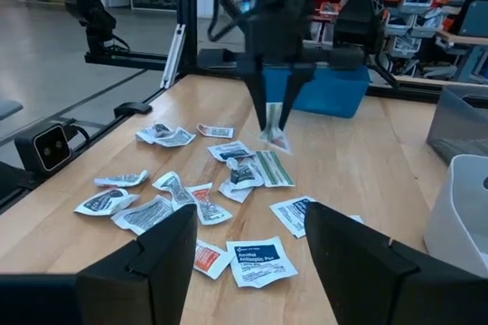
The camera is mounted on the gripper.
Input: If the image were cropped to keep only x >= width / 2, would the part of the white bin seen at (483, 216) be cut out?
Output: no
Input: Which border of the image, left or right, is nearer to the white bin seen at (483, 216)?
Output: right
